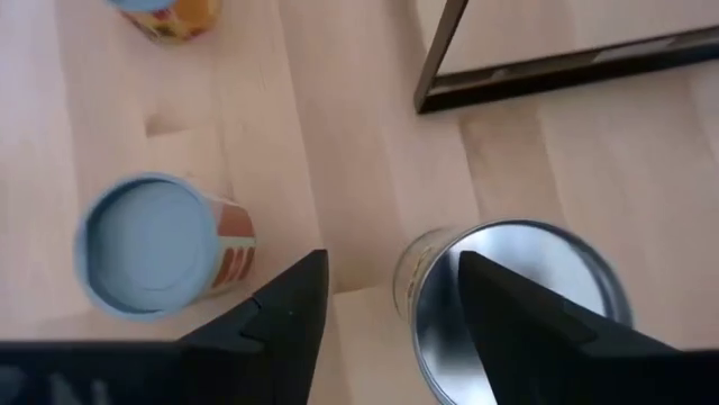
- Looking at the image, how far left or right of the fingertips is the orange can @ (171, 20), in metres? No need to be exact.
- left: 0.12 metres
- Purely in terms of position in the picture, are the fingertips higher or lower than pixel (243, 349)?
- higher
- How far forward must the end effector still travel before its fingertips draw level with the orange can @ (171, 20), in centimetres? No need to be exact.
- 14 centimetres
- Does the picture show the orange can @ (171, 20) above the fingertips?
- yes
